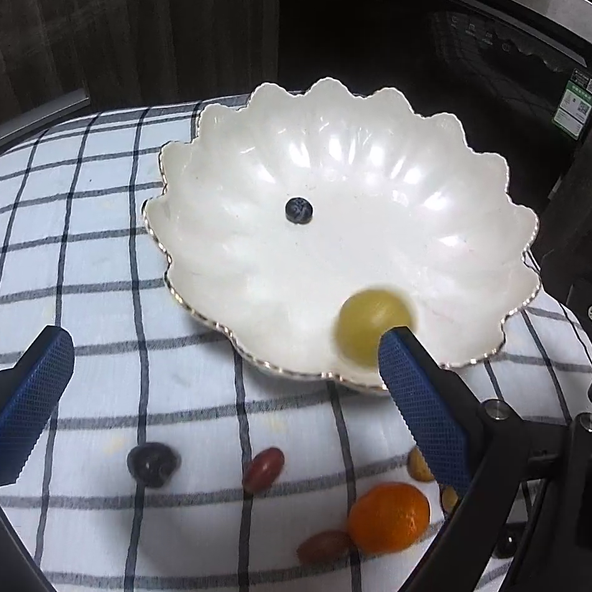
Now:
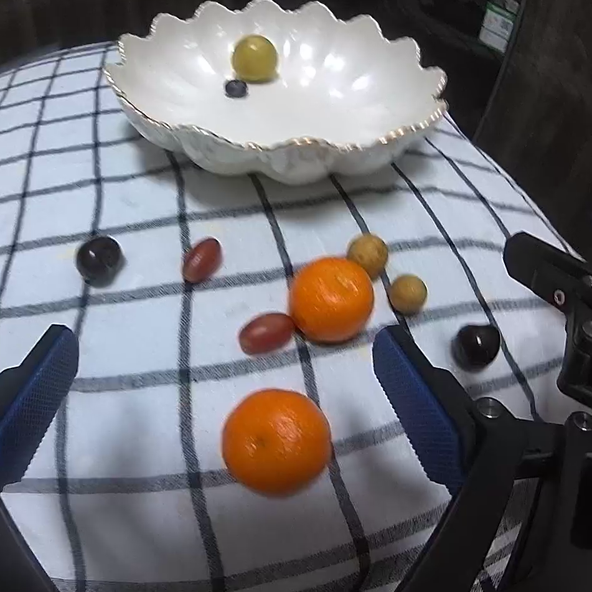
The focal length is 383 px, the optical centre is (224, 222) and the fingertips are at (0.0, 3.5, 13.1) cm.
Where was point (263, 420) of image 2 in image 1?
out of view
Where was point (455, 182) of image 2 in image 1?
[525, 342]
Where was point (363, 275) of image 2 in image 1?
[422, 507]
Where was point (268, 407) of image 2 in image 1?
out of view
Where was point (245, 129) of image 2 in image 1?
[311, 278]
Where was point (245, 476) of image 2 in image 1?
out of view
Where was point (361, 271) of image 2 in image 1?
[420, 501]
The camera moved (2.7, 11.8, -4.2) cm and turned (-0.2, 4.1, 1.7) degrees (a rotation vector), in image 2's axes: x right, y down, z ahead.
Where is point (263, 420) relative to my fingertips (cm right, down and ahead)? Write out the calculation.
Match in image 1: out of view, so can't triangulate
Depth ≈ 13.8 cm
Right of the camera ≈ 1.6 cm
Down from the camera ≈ 7.9 cm
Offset = (right, down, depth) - fingertips = (1.6, 7.9, 13.8) - (0.0, 3.5, 13.1) = (1.6, 4.4, 0.7) cm
Is that point where the fingertips would close? no
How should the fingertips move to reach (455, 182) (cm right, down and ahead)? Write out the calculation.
Match in image 1: (525, 342)
Lens distortion: too large to triangulate
Depth ≈ 27.6 cm
Right of the camera ≈ 19.3 cm
Down from the camera ≈ -3.4 cm
Offset = (right, down, depth) - fingertips = (19.3, -3.4, 27.6) - (0.0, 3.5, 13.1) = (19.3, -6.9, 14.5) cm
Is that point where the fingertips would close? no
